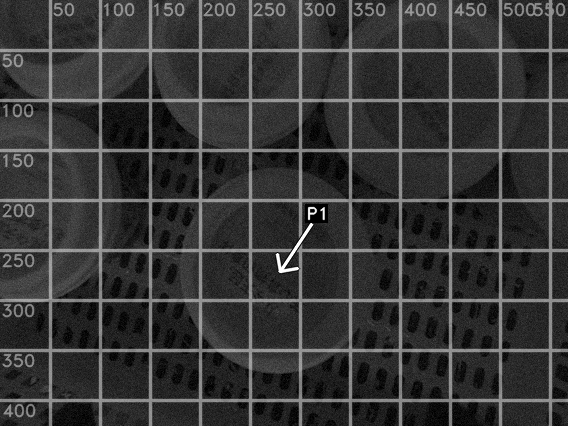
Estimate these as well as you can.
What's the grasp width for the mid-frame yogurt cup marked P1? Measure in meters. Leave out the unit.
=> 0.072
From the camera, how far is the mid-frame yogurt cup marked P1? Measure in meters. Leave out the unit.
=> 0.151
